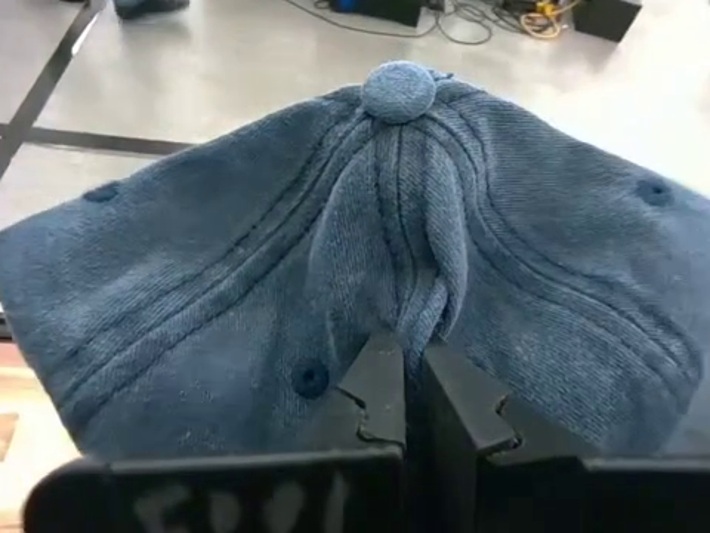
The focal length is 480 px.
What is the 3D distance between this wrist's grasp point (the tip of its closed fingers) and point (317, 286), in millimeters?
27

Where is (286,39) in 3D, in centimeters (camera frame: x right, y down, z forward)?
(-31.4, -104.2, 220.6)

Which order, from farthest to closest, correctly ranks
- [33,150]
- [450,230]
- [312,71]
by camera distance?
[312,71] → [33,150] → [450,230]

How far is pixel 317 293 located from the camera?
11.0 centimetres

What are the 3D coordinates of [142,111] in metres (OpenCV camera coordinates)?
(-0.778, -0.568, 1.779)

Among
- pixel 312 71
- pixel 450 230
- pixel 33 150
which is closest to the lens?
pixel 450 230

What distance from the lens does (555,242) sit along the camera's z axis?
0.116 m

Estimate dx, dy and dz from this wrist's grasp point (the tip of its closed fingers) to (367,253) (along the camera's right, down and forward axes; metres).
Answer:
(-0.011, -0.023, 0.001)

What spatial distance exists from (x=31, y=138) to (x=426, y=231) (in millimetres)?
1924

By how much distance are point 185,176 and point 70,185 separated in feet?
5.510

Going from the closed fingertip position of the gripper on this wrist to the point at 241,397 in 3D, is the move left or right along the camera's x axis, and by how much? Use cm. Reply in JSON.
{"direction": "left", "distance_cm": 3.9}

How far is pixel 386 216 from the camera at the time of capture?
11.0 cm

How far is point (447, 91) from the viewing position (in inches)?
4.68

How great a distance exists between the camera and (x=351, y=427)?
0.065m

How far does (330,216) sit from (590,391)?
0.229 ft

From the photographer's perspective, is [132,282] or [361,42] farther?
[361,42]

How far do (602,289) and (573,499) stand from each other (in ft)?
0.279

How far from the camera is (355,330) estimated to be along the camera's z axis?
0.107 m

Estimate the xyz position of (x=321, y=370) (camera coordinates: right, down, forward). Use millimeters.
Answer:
(-7, 23, 107)

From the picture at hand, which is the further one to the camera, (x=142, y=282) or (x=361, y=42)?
(x=361, y=42)

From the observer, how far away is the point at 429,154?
11.2 cm

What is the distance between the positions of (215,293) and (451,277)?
0.176 ft

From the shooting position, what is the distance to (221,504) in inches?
1.41

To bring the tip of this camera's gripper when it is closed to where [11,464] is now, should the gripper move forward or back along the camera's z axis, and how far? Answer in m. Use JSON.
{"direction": "forward", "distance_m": 0.260}

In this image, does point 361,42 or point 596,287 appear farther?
point 361,42

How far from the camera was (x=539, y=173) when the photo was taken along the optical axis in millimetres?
118

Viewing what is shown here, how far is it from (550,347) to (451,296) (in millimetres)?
26
